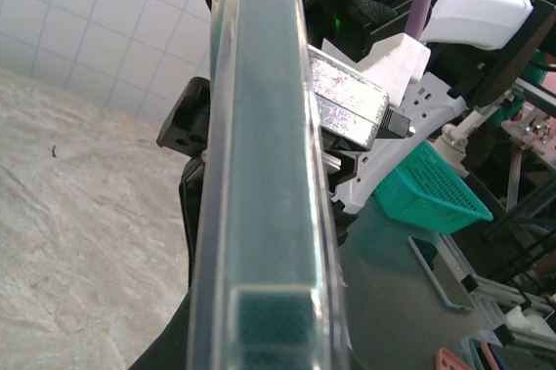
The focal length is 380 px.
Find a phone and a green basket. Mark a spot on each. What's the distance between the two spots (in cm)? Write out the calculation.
Phone: pixel (450, 289), depth ~ 74.2 cm
Green basket: pixel (415, 191), depth ~ 79.7 cm
Difference across the image ~ 19.0 cm
Depth difference = 79.7 - 74.2 = 5.5 cm
Distance = sqrt(difference across the image**2 + depth difference**2) = sqrt(19.0**2 + 5.5**2) = 19.8 cm
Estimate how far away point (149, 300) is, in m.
0.432
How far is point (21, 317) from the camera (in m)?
0.353
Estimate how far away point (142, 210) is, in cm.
53.5
